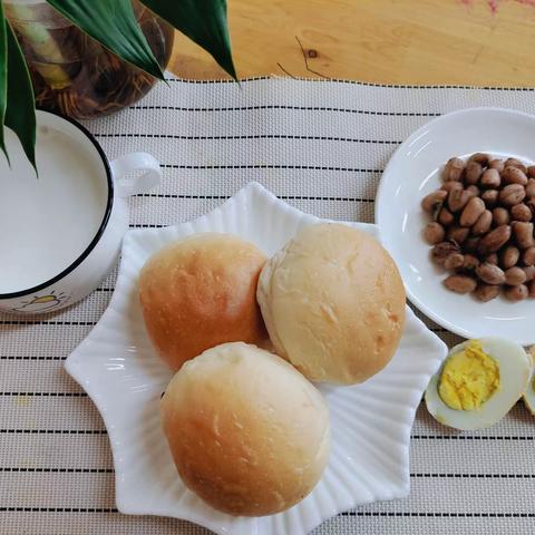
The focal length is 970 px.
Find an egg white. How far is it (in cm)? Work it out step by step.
Position in the image: (499, 398)
Opposite edges: (440, 422), (527, 354)
Span in the image = √((527 - 440)² + (422 - 354)²) = 110 px
Actual span ≈ 5.4 cm
Distance = focal length · actual span / span in the image = 970 · 5.4 / 110 = 47.6 cm
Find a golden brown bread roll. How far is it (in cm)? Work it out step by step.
Position in the image: (246, 429)
Opposite edges: (191, 360), (302, 498)
Span in the image = √((302 - 191)² + (498 - 360)²) = 177 px
Actual span ≈ 7.6 cm
Distance = focal length · actual span / span in the image = 970 · 7.6 / 177 = 41.6 cm
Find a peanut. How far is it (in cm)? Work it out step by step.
Position in the image: (460, 283)
Opposite edges: (444, 282), (476, 285)
Span in the image = √((476 - 444)² + (285 - 282)²) = 32 px
Actual span ≈ 1.7 cm
Distance = focal length · actual span / span in the image = 970 · 1.7 / 32 = 51.5 cm
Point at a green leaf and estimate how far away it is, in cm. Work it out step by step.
Position in the image: (20, 98)
Opposite edges: (7, 23), (36, 172)
Span in the image = √((36 - 7)² + (172 - 23)²) = 152 px
Actual span ≈ 5.9 cm
Distance = focal length · actual span / span in the image = 970 · 5.9 / 152 = 37.7 cm
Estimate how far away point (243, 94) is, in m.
0.54
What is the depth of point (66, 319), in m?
0.50
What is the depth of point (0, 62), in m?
0.35
